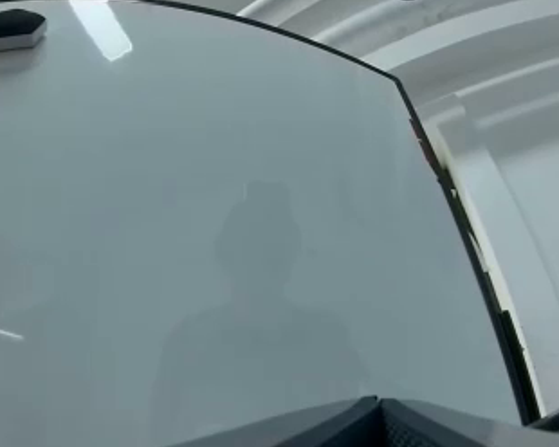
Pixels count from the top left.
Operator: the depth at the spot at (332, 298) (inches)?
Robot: 9.5 inches
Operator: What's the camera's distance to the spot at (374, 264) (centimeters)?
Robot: 27.6 centimeters
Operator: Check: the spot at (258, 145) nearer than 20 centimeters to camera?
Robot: no
